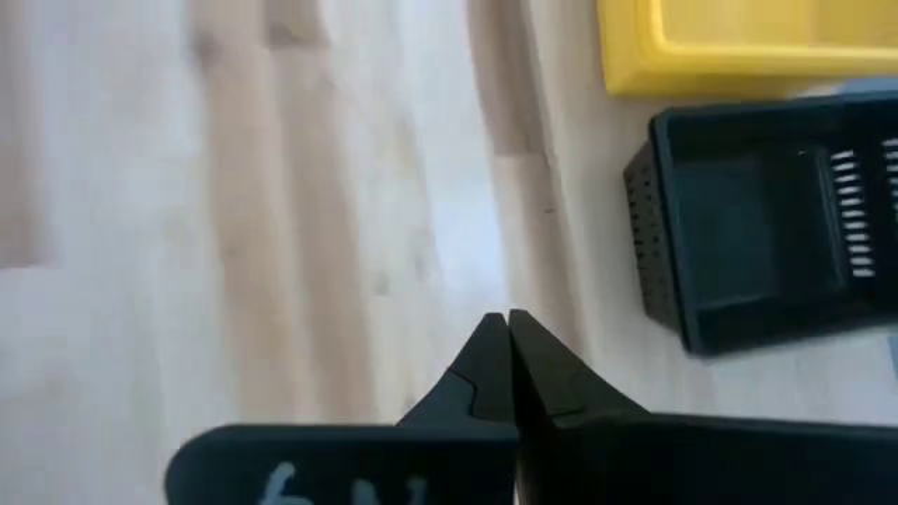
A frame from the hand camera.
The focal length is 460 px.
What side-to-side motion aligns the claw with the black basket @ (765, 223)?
181 mm to the right
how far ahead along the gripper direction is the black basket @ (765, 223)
Roughly 173 mm
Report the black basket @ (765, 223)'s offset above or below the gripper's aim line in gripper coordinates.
23 mm down
